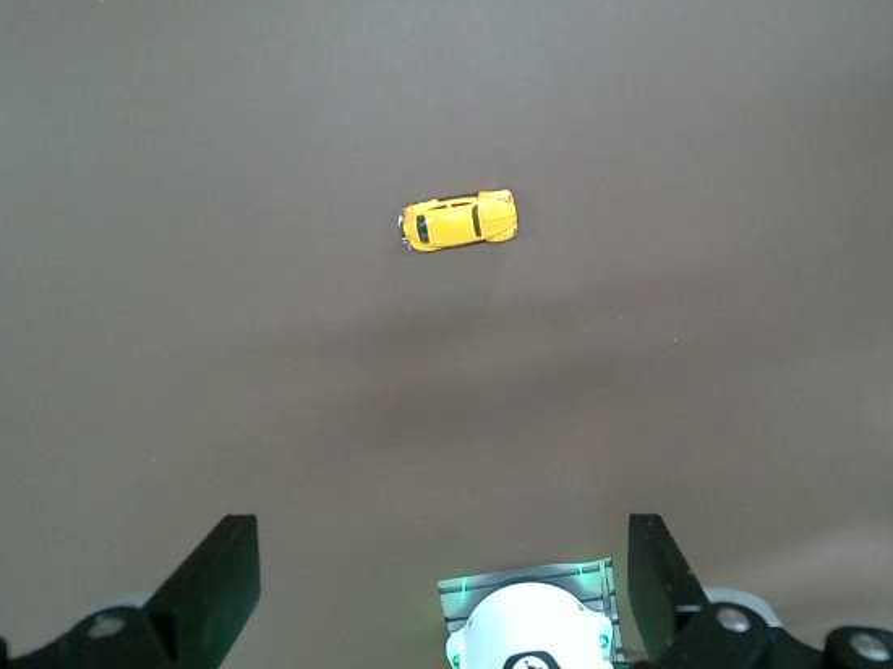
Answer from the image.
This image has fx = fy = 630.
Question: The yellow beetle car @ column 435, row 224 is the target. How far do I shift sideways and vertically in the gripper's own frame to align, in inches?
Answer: The sideways and vertical offset from the gripper's axis to the yellow beetle car @ column 435, row 224 is 1.4 in to the left and 3.3 in up.

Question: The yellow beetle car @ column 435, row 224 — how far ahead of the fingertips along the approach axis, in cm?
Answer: It's 41.4 cm.

